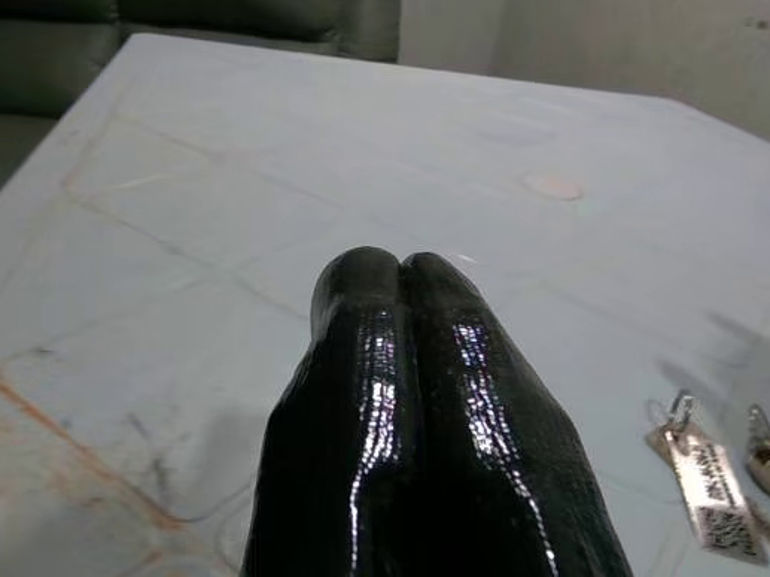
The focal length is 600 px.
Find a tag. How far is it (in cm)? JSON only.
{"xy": [721, 518], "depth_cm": 20.7}
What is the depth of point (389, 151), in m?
0.488
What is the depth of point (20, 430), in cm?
19.7
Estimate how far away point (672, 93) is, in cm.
102.3
